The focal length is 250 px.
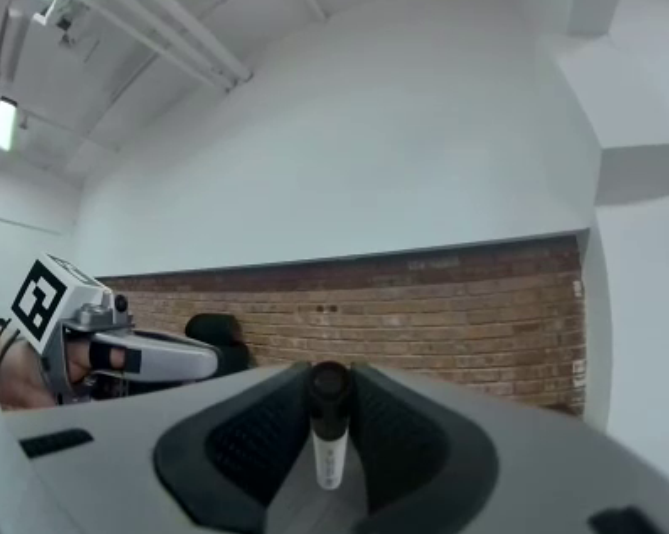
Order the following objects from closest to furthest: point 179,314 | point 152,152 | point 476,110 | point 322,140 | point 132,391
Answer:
point 132,391, point 476,110, point 322,140, point 179,314, point 152,152

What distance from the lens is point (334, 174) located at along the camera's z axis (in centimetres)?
112.1

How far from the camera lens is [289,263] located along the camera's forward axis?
3.944 ft

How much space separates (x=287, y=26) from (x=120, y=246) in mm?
2475

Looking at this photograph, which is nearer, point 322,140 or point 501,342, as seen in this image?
point 501,342

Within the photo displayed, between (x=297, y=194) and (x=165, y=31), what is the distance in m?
1.409

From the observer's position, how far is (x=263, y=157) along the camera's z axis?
132.6cm

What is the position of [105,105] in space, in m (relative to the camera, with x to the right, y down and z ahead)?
(-2.511, -1.703, 1.851)

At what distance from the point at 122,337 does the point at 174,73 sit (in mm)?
2628

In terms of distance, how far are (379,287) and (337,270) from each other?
220mm

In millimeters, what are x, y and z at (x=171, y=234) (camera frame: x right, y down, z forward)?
(-1183, -214, 1638)

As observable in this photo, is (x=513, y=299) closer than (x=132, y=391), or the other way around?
(x=132, y=391)

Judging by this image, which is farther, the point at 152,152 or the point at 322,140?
the point at 152,152

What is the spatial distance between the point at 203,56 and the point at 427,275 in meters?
2.005

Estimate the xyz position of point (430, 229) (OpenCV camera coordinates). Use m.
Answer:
(0.364, -0.136, 0.923)

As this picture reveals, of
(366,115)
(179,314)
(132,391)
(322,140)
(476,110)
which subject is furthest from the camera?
(179,314)

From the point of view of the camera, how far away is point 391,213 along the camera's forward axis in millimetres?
993

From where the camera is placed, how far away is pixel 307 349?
1241 mm

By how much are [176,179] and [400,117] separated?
169.9 cm

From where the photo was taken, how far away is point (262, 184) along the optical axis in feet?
4.283

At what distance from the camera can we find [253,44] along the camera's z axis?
58.88 inches

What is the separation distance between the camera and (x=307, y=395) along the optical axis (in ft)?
0.332

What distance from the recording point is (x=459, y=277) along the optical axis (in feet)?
3.242
